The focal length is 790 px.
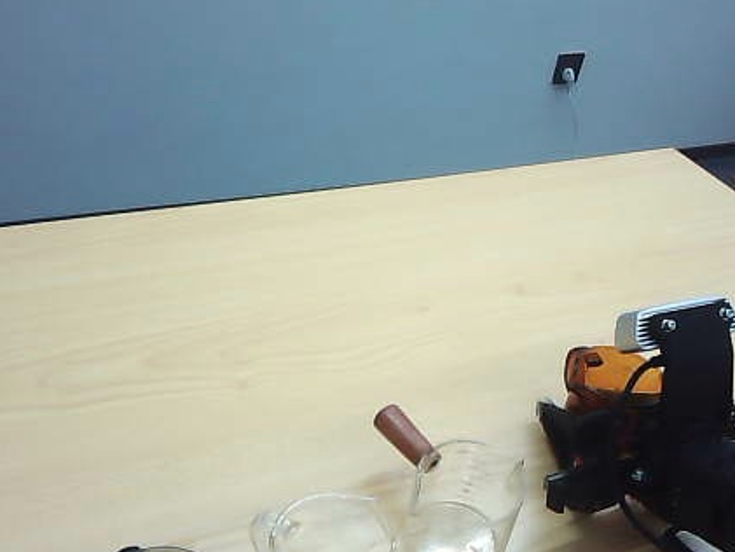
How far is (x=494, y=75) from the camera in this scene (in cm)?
218.3

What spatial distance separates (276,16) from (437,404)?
146.8cm

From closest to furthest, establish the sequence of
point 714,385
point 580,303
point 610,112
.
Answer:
point 714,385 < point 580,303 < point 610,112

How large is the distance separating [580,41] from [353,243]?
176.1cm

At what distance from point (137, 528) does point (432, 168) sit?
1.92 metres

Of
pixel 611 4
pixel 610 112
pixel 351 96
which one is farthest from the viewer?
pixel 610 112

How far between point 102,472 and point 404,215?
380 millimetres

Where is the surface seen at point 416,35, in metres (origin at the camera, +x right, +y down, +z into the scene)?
(0.122, -0.592, 2.012)

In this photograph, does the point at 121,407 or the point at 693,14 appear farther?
the point at 693,14

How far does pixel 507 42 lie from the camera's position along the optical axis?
7.014 ft

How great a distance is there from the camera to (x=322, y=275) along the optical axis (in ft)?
2.15

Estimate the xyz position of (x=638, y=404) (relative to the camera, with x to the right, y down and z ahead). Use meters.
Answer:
(0.161, 0.076, 0.462)

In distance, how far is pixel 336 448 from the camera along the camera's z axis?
50.3cm

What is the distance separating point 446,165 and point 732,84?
1.05 m

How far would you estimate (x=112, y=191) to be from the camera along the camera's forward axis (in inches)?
75.19

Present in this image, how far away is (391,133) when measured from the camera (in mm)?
2148

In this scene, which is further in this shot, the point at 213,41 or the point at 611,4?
the point at 611,4

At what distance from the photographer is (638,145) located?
2581 millimetres

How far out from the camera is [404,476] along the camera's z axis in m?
0.49

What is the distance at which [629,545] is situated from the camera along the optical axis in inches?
18.22

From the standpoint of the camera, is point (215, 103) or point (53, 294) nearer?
point (53, 294)

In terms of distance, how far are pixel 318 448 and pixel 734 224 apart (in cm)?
53.5

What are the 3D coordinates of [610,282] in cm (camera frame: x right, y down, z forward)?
(21.5, 0.5, 69.5)
